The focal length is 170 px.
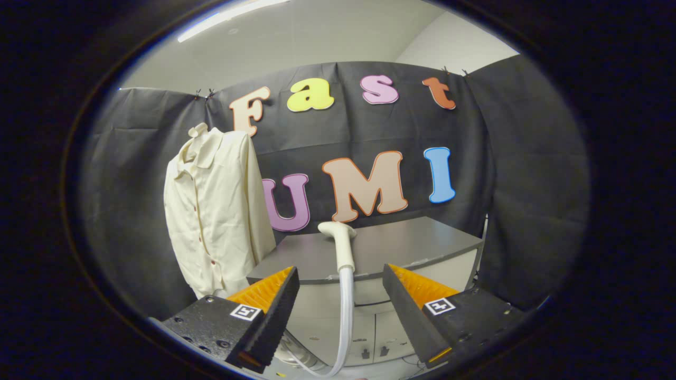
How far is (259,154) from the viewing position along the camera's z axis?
730 mm

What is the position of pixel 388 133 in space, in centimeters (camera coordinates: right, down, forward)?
(21.1, -31.6, 71.5)

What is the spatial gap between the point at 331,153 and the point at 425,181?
459mm

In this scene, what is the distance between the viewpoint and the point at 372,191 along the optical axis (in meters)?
0.74

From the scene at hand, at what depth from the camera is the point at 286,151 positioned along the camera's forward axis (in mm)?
726

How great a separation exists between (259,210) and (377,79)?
89.4 cm

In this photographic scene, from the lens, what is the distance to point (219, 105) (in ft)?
2.31

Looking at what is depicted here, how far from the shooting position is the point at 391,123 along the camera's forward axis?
0.71 metres

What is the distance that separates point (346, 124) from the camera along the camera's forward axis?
2.336ft

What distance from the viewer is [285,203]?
2.456 feet

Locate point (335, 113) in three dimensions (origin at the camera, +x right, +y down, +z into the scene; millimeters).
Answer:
(-36, -427, 709)

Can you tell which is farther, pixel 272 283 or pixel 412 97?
pixel 412 97

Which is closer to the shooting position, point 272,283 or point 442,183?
point 272,283

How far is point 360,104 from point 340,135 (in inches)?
8.59

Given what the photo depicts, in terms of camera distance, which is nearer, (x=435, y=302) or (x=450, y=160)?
(x=435, y=302)

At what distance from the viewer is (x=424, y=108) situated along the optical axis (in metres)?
0.70

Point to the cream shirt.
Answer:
(214, 211)

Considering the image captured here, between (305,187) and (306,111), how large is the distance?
1.367ft
